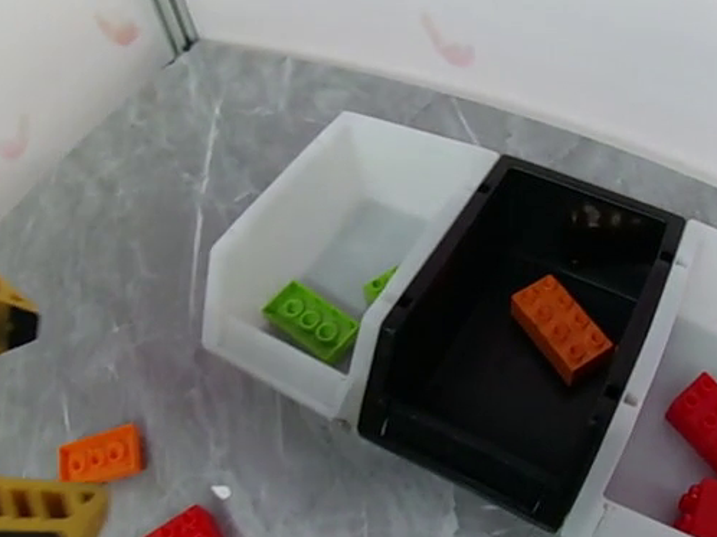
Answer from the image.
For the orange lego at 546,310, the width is 3.6 centimetres.
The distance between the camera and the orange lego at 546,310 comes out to 35.6 centimetres.
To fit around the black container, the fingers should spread 11.7 centimetres.
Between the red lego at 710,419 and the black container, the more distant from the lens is the black container.
